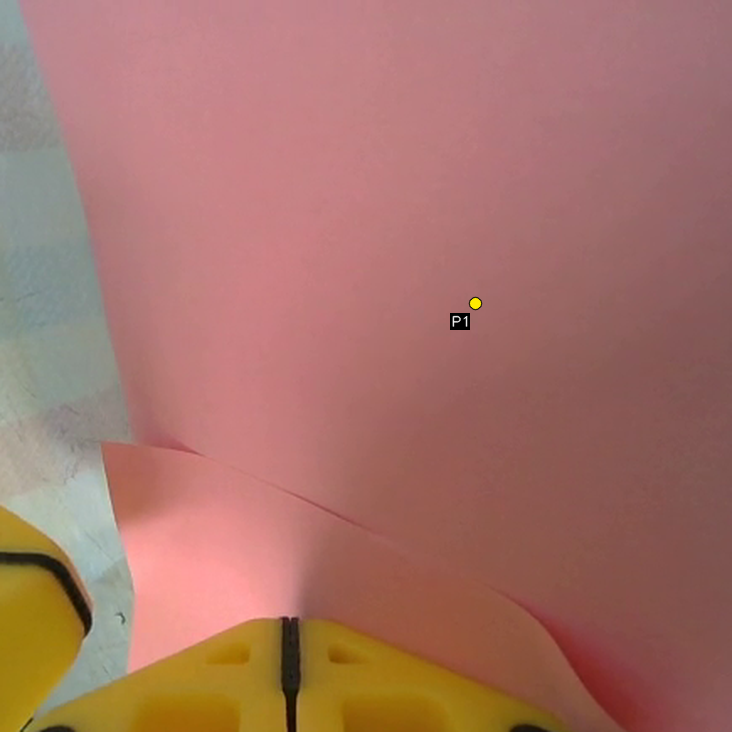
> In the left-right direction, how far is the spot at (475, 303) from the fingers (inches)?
0.6 inches to the right.
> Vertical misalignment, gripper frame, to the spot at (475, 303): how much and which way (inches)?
2.2 inches up.
